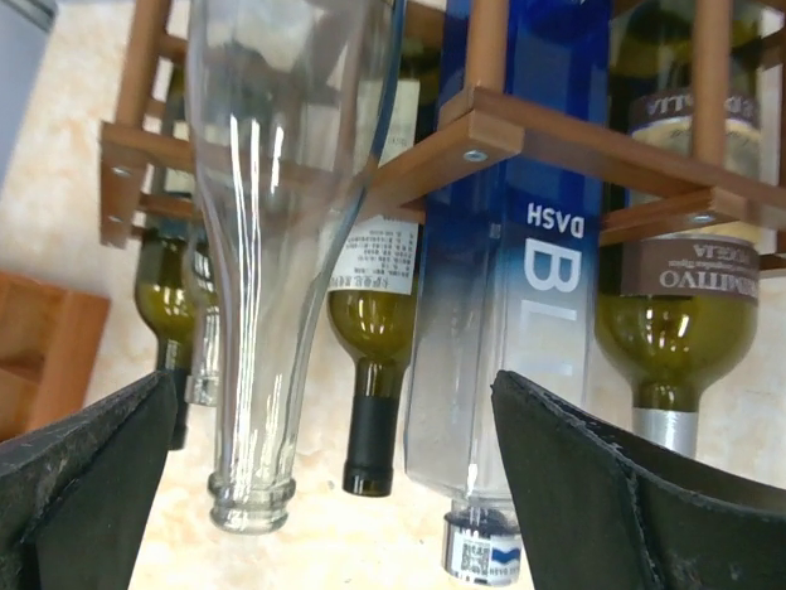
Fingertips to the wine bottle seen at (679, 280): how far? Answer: 0.187 metres
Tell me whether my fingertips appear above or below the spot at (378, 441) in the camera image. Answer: above
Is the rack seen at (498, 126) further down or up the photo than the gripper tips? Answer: up
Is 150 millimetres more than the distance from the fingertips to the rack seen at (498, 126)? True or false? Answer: true
